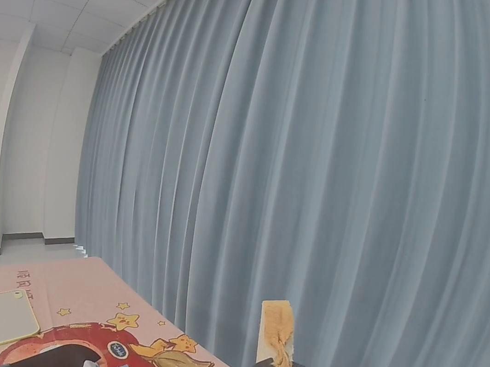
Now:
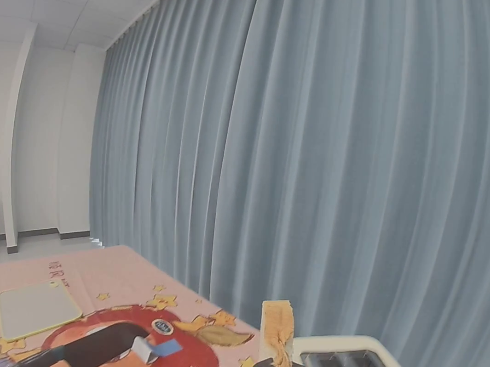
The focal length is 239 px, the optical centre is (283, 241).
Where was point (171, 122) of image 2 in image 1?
[157, 132]
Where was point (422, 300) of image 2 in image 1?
[405, 326]
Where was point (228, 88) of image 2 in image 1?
[213, 99]
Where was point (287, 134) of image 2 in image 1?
[269, 148]
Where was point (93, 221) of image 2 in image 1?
[78, 227]
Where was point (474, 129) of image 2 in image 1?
[463, 146]
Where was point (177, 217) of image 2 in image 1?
[158, 229]
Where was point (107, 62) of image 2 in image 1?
[102, 68]
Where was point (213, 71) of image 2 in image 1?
[200, 81]
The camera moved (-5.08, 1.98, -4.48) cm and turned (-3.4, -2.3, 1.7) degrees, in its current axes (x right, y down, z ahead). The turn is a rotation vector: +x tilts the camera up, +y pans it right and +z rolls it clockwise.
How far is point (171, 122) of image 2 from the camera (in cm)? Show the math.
In image 1: (157, 132)
Lens distortion: too large to triangulate
Estimated depth: about 144.2 cm
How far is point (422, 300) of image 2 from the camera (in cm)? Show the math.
In image 1: (405, 326)
Lens distortion: too large to triangulate
Estimated depth: about 73.7 cm
